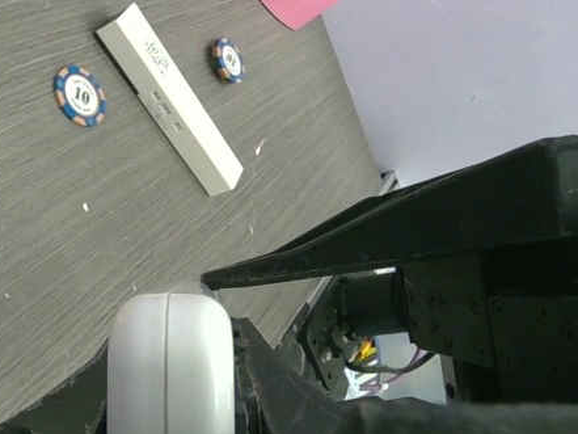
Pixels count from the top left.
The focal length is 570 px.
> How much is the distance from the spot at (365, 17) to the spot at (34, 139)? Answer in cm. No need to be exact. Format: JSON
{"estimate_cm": 56}
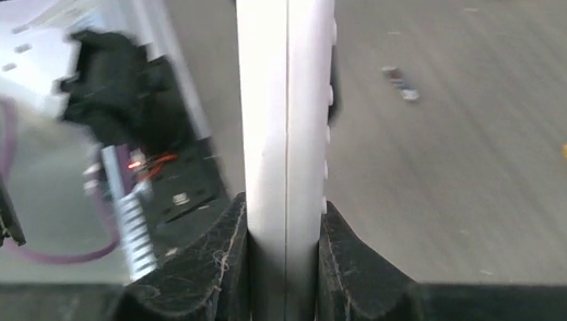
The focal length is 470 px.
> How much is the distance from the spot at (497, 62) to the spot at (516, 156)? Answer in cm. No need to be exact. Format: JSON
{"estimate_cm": 9}
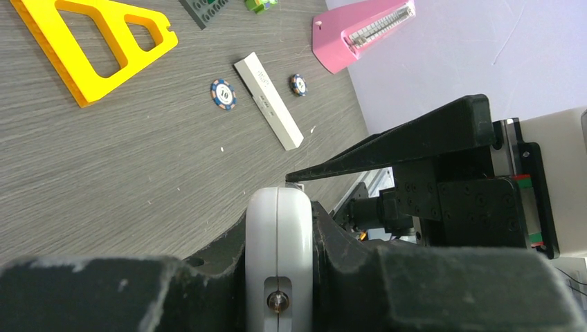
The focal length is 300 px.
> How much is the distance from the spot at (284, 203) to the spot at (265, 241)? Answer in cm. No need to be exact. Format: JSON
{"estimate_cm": 1}
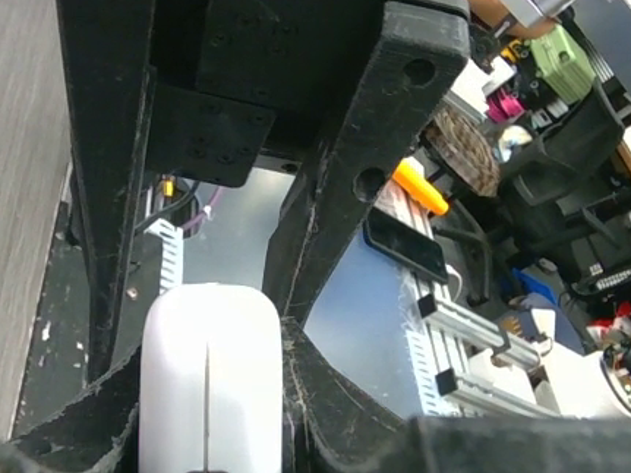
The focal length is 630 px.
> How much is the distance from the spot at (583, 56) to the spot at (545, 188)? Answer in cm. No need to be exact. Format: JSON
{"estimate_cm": 200}
